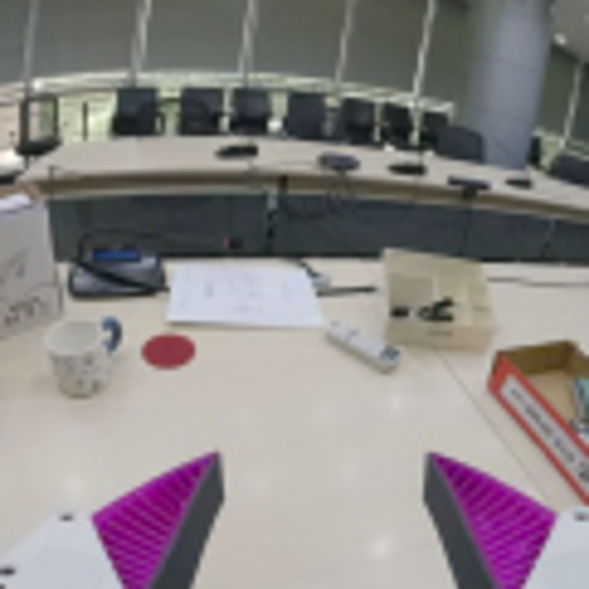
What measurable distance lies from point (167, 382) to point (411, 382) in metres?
0.388

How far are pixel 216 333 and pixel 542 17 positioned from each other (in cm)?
501.1

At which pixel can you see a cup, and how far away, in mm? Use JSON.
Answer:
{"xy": [85, 362], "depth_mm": 537}

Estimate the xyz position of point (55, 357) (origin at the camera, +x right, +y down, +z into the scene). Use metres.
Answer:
(-0.334, 0.086, 0.521)

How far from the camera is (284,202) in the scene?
227.9cm

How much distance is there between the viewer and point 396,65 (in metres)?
5.608

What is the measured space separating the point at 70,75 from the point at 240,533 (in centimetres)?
534.8

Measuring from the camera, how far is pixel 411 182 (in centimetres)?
207.2

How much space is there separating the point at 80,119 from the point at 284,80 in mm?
2700

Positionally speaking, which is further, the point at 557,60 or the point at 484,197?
the point at 557,60

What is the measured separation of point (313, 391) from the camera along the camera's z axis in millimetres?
634

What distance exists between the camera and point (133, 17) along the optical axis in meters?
4.000

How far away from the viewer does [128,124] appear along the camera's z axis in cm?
427.1

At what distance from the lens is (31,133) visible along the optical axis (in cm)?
416.8

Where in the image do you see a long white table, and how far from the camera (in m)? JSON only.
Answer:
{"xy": [294, 440], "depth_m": 0.544}

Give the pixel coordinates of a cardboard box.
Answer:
(581, 425)

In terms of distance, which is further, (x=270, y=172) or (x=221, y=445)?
(x=270, y=172)

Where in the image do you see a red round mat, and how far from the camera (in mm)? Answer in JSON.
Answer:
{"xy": [167, 352], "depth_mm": 678}

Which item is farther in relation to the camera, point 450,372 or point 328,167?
point 328,167

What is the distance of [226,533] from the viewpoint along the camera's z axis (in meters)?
0.411

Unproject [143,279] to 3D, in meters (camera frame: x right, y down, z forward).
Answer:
(-0.309, -0.030, 0.833)
